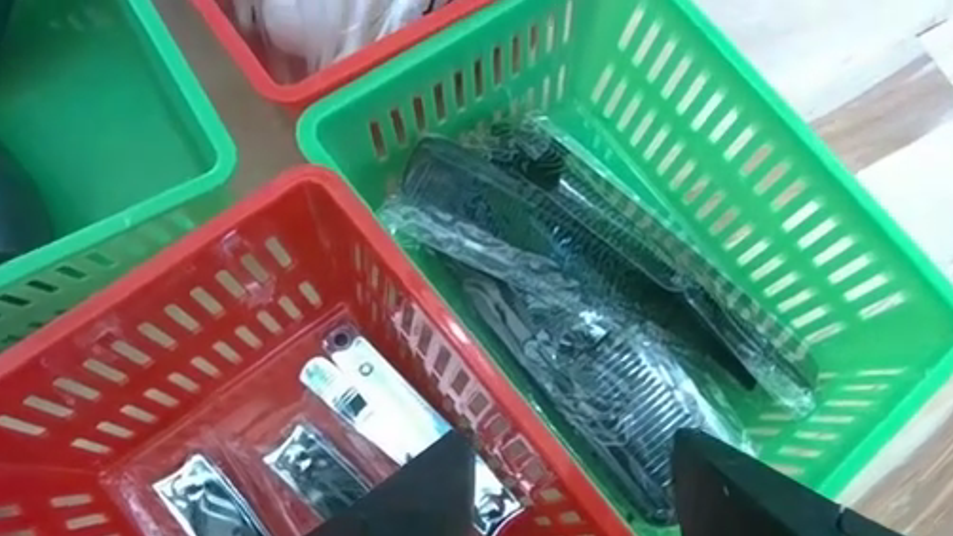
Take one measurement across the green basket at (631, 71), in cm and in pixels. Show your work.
Physical size ≈ 16.0 cm
Edge pixels: (432, 40), (950, 376)
Size in pixels = √((950 − 432)² + (376 − 40)²) = 617 px
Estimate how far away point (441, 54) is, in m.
0.16
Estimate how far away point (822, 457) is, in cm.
15.6
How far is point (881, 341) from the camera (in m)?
0.18
